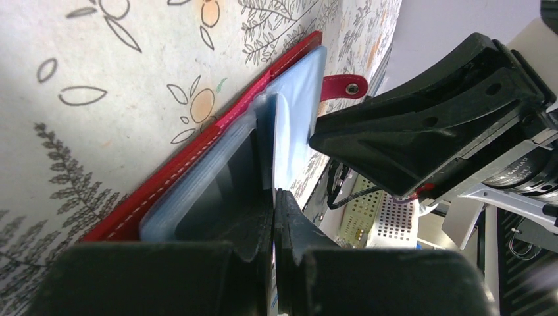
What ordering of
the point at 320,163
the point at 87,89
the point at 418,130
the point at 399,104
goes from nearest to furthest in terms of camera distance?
the point at 87,89 → the point at 418,130 → the point at 399,104 → the point at 320,163

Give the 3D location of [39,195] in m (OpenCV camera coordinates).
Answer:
(-0.050, 0.007, 0.058)

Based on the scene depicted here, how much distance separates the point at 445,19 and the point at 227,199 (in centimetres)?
62.9

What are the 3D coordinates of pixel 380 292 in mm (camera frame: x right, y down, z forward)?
(11, 14, 30)

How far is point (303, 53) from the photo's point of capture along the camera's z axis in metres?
0.159

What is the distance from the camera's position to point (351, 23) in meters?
0.247

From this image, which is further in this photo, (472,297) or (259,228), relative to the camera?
(259,228)

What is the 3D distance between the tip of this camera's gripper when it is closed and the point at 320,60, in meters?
0.082

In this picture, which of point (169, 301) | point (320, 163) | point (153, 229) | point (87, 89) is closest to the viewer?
point (169, 301)

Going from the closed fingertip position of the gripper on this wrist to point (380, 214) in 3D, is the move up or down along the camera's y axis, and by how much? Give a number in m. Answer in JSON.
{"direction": "down", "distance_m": 0.131}

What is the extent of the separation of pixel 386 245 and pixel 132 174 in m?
0.754

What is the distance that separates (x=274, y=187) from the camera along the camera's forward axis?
142 mm

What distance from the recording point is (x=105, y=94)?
0.065 metres

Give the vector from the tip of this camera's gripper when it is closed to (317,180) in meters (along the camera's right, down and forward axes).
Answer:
(0.045, 0.003, 0.176)

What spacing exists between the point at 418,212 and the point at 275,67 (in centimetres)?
73.8

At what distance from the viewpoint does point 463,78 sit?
0.570 ft

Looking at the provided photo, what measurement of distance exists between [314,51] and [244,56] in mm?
59

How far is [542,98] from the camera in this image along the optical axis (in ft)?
0.449

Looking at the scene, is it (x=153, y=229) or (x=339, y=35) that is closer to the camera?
(x=153, y=229)

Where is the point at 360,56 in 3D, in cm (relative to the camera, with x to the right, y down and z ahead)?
(9.7, -12.5, 33.9)

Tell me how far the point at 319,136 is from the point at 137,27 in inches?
5.72

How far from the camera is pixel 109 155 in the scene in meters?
0.070

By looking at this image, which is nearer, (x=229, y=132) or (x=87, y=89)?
(x=87, y=89)

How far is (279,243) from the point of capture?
0.264 feet

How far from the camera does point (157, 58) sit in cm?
7.5

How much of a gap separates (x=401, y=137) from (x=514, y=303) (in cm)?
486.4

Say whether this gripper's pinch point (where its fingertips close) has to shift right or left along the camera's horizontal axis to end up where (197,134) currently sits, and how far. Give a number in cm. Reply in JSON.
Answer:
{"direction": "left", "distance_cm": 2.7}
